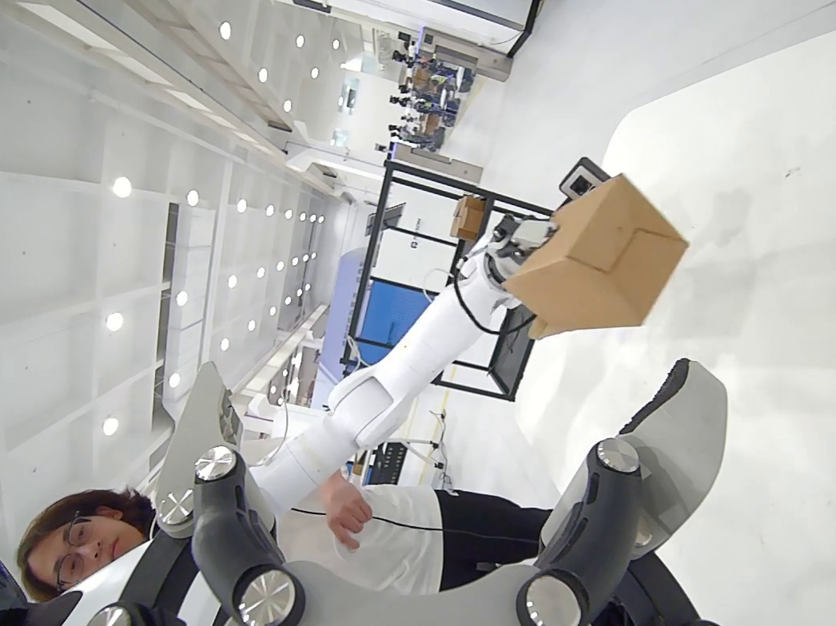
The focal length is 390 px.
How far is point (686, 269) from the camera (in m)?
0.445
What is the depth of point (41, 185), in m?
2.823
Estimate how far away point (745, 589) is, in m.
0.292
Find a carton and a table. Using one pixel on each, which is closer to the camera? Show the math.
Carton: at (601, 258), depth ≈ 26.5 cm
Table: at (816, 290), depth ≈ 29.2 cm
Depths: 26.5 < 29.2
Answer: carton
